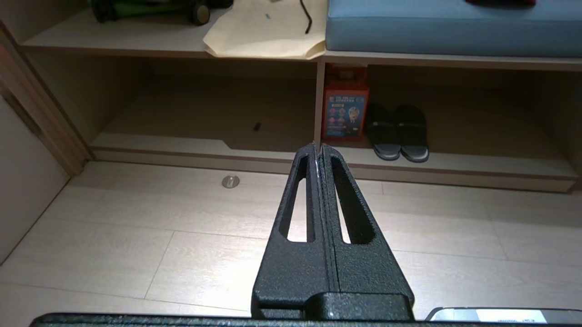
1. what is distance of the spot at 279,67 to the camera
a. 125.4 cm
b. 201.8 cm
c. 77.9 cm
a
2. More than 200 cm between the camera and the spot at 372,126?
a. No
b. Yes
a
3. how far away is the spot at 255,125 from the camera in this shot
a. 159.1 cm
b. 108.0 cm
b
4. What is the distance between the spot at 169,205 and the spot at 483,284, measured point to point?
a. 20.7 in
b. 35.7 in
b
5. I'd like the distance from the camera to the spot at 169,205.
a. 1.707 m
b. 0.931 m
b
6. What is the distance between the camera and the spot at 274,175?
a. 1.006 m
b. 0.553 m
a
